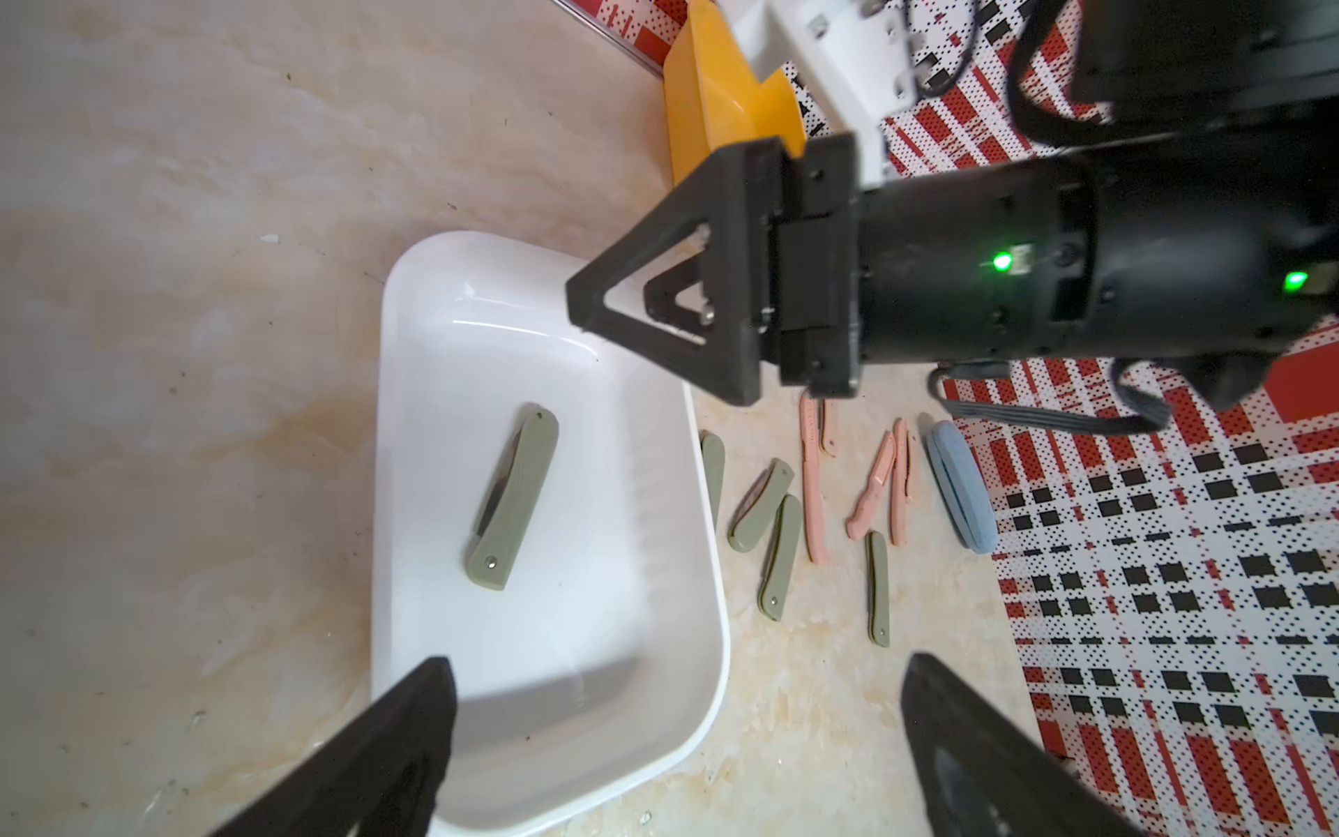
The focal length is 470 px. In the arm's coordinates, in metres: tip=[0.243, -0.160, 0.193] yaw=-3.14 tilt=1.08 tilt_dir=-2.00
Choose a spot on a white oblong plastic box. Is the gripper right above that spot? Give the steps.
White oblong plastic box: at (588, 655)
Where the gripper would land: (440, 670)
Gap right in the image ≈ 0.078 m
Gap up in the image ≈ 0.007 m
Image right, in the arm's axes = (cos(yaw), sin(yaw)) = (cos(-3.14), sin(-3.14)) = (-1.000, -0.002)
Image up, in the arm's axes = (-sin(yaw), cos(yaw)) = (0.002, -1.000)
Move = gap right × image right + gap up × image up = 0.078 × (-1.000, -0.002) + 0.007 × (0.002, -1.000) = (-0.078, -0.007) m
New position = tip + move = (0.243, -0.160) + (-0.078, -0.007) = (0.165, -0.167) m
Distance to move = √((-0.078)² + (-0.007)²) = 0.078 m
Lined up (within 0.02 m)? 0.078 ≥ 0.02, so no
